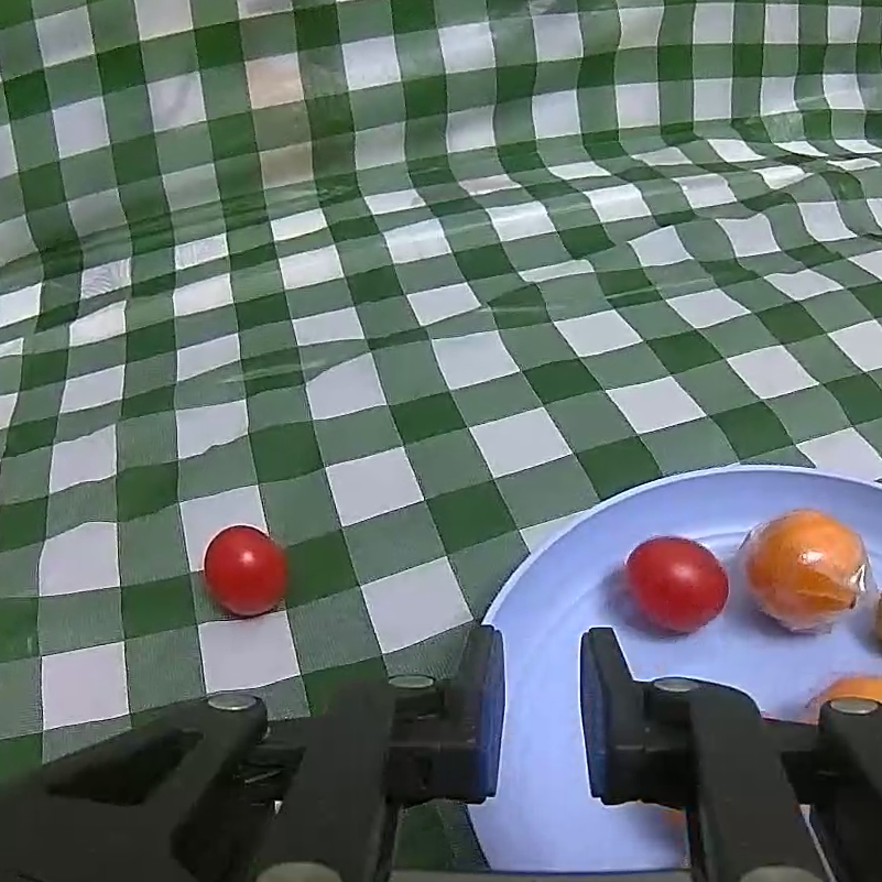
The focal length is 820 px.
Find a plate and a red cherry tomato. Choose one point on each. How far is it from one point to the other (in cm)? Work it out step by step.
Plate: pixel (545, 818), depth ≈ 20.4 cm
Red cherry tomato: pixel (674, 579), depth ≈ 24.8 cm
Gap across the image ≈ 7.1 cm
Depth gap = 24.8 - 20.4 = 4.4 cm
Distance = sqrt(gap across the image^2 + depth gap^2) = sqrt(7.1^2 + 4.4^2) = 8.4 cm
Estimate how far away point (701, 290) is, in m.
0.419
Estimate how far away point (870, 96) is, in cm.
59.4
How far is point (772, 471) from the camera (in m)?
0.285
